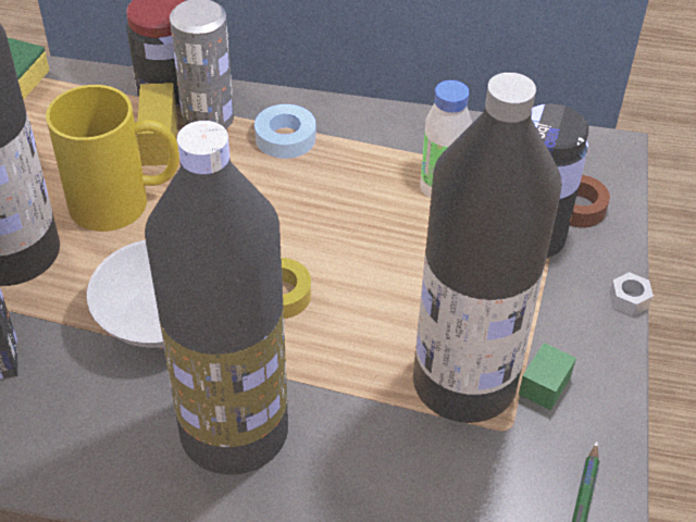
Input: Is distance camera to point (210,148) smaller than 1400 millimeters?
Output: Yes.
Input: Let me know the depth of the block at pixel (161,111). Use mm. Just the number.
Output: 1085
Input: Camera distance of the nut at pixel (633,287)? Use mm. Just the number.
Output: 990
